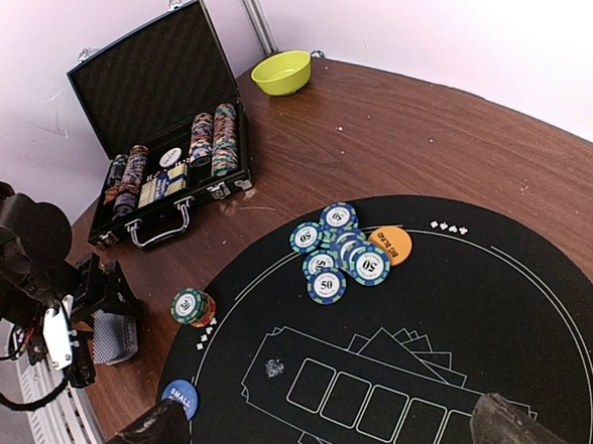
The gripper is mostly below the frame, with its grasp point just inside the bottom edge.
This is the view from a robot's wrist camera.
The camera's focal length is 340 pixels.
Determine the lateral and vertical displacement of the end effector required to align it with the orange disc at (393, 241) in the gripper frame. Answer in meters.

It's 0.070m right and 0.056m down in the gripper's frame.

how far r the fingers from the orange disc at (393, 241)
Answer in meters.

0.279m away.

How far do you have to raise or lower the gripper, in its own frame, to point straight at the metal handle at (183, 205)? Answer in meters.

It's 0.048m down.

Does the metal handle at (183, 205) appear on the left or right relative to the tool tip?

Hmm, left.

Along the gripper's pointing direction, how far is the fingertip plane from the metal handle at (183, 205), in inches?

14.5in more.

